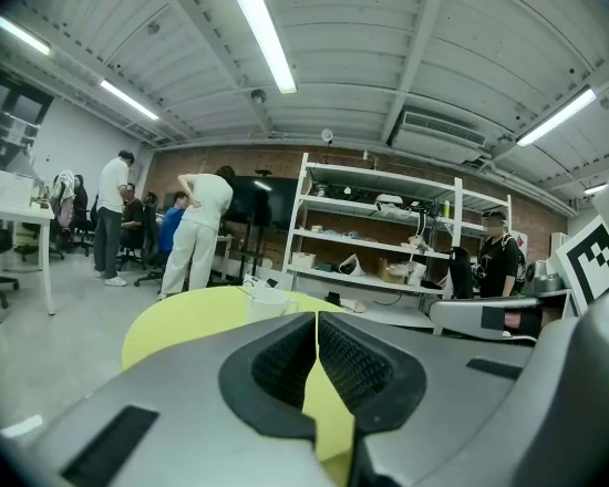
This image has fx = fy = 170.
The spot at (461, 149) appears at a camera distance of 1.84 m.
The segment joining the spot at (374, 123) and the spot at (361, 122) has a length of 0.24 m.
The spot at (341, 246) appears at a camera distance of 2.68 m.
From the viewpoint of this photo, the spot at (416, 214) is 1.80 m away.
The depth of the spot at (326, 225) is 2.73 m.
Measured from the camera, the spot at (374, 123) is 2.37 m away.
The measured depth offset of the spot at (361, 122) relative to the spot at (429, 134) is 0.56 m.
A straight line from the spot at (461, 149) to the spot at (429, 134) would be 0.68 m long.
